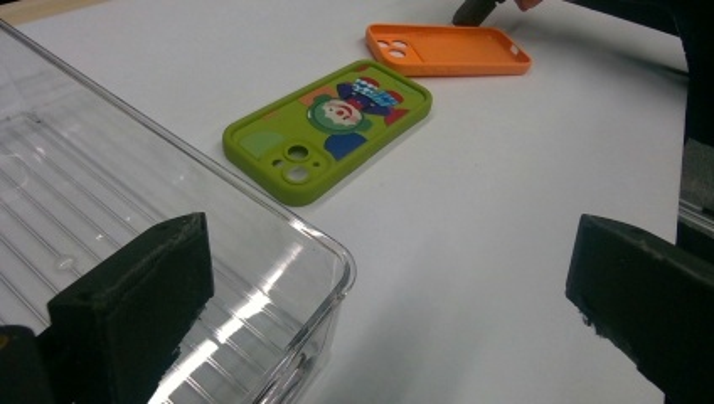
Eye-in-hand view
Can you tell how far the surface at 105,36 is from the camera? Answer in a sentence.
Answer:
From the lens, the surface at 105,36 is about 301 mm away.
260 mm: is the surface at 357,293 farther than that from the camera?
Answer:
No.
Let me know the depth of the surface at 553,127. Answer in a sentence.
Answer:
Looking through the camera, the surface at 553,127 is about 300 mm away.
What distance separates the surface at 554,313 from the camera? Answer in a sentence.
Answer:
The surface at 554,313 sits 192 mm from the camera.
From this vantage point, how far off is the surface at 411,68? Answer in a sentence.
Answer:
The surface at 411,68 lies at roughly 313 mm from the camera.
